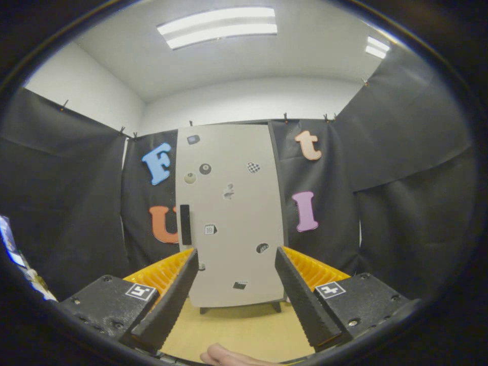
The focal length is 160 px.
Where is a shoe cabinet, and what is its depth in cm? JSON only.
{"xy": [232, 214], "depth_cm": 56.4}
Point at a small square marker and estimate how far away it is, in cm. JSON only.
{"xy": [141, 292], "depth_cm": 6.0}
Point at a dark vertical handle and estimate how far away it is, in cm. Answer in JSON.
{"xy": [185, 224], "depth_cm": 54.8}
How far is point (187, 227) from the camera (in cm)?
54.6
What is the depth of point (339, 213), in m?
0.944
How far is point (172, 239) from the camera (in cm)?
102.5
